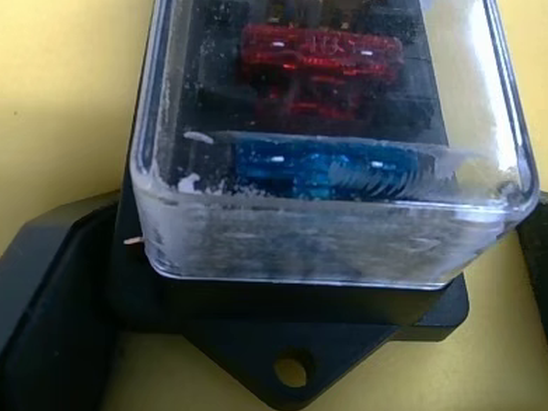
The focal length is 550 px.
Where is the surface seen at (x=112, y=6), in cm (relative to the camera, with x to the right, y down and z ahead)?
(-3.5, -4.4, 11.7)

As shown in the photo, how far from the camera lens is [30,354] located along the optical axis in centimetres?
6.2

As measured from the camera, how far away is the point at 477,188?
0.201ft

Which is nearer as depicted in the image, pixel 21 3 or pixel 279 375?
pixel 279 375

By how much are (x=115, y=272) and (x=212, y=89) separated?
0.100 ft

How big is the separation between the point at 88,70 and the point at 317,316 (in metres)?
0.067

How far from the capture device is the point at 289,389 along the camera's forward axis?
3.22 inches

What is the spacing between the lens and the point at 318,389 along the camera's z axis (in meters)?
0.081

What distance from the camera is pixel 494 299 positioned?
0.317 ft

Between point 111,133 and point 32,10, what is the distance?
38 mm

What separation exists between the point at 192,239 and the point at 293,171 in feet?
0.048

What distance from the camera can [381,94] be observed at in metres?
0.069

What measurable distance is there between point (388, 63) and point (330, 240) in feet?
0.083

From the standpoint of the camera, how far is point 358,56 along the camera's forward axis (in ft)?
0.238

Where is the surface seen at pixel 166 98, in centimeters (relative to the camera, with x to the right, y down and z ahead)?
(-1.3, -1.3, 6.4)

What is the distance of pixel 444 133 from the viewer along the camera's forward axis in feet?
0.215

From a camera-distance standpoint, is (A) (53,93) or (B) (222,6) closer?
(B) (222,6)

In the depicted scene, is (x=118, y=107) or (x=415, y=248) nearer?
(x=415, y=248)

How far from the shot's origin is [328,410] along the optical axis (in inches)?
3.33

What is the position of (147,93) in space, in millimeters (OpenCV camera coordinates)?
(-15, -13, 64)
